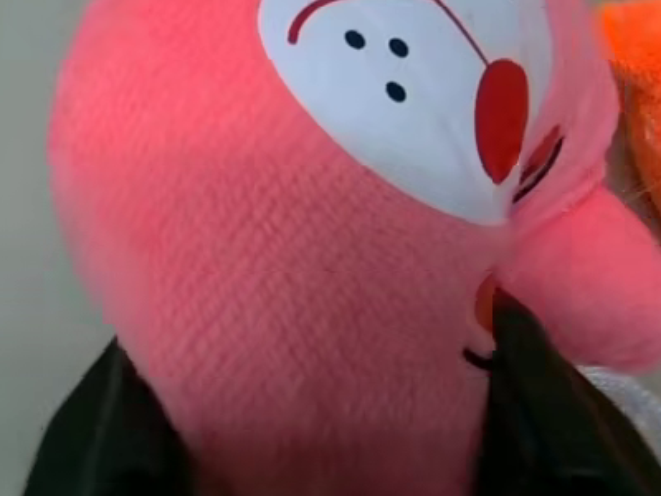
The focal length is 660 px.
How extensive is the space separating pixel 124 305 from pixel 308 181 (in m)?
0.022

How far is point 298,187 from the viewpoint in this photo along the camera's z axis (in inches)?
2.54

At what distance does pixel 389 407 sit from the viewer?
64 mm

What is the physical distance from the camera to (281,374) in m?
0.061

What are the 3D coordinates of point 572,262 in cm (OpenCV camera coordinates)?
(4.0, 0.2, 11.3)

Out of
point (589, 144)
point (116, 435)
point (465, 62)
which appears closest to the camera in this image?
point (116, 435)

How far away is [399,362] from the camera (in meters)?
0.064

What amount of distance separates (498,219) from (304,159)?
0.025 metres

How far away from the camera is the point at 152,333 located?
0.205 ft

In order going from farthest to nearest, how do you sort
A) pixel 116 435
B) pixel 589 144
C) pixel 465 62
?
pixel 589 144, pixel 465 62, pixel 116 435

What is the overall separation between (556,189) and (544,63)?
0.025 meters

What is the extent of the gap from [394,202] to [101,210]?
1.18 inches

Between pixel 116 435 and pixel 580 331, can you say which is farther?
pixel 580 331

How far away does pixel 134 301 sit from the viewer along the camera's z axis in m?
0.063

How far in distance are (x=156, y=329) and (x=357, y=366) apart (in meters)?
0.020

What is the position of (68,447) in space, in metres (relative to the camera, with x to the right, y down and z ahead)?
(-0.024, 0.019, 0.058)

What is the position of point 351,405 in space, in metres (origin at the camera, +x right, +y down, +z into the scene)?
(0.002, 0.015, 0.063)

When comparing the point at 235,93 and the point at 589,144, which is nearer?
the point at 235,93

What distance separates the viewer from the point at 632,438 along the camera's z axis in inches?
2.70

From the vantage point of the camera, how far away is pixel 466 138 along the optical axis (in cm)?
7.6

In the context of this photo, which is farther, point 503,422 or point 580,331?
point 580,331

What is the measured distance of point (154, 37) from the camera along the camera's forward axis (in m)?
0.071
